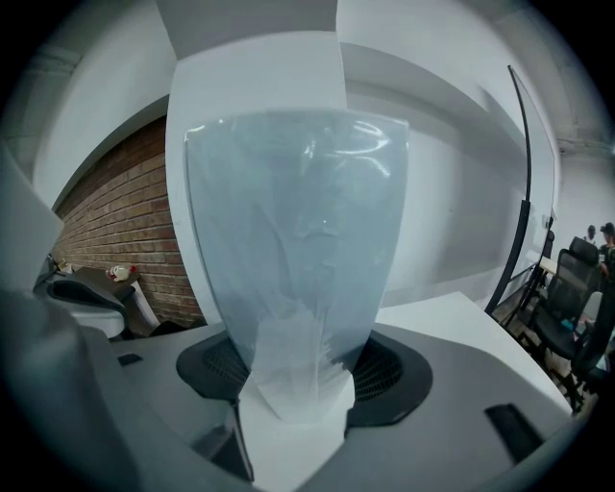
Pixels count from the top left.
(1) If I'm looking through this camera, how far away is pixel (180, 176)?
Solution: About 24.3 cm from the camera.
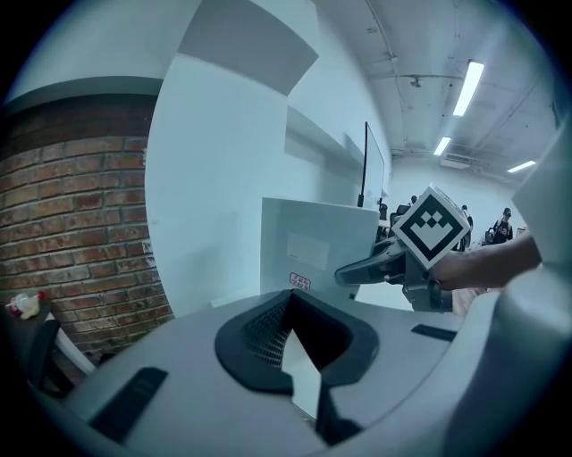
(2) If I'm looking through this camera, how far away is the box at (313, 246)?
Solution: About 22.6 cm from the camera.
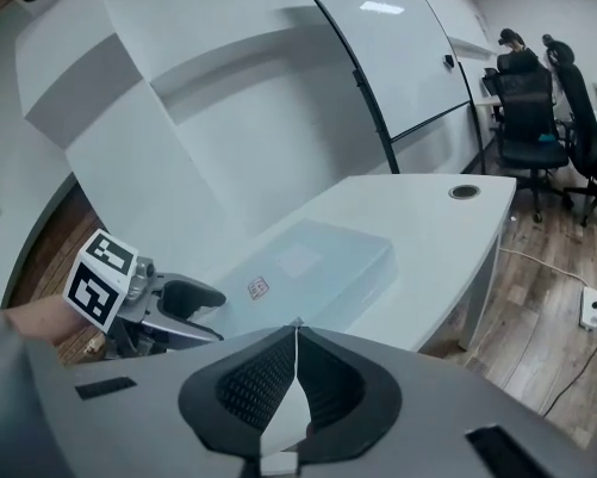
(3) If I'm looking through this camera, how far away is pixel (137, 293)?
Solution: About 16.5 cm from the camera.
